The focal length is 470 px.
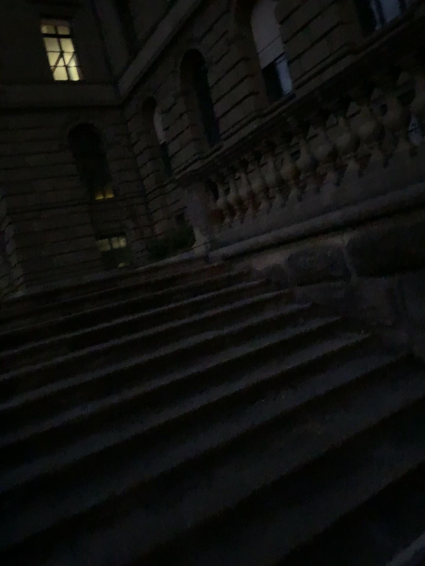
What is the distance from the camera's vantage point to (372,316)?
3.92 metres

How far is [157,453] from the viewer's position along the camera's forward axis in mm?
2754

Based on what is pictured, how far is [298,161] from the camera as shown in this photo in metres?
4.63

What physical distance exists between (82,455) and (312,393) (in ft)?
5.19

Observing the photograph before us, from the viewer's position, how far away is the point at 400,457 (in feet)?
8.61

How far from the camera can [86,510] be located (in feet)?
7.66

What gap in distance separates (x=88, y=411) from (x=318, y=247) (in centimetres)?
246

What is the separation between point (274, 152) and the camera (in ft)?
16.3

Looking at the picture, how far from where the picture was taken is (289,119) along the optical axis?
4.49 metres

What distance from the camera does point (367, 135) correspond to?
3871 millimetres

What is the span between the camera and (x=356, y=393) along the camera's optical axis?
3.31 meters

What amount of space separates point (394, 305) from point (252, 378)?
1319 mm

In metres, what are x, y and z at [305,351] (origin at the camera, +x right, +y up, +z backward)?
(0.75, -0.60, -3.75)

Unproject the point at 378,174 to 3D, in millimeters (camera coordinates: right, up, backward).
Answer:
(1358, 831, -3812)

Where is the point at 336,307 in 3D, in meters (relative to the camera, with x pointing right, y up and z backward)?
(1.12, -0.27, -4.21)
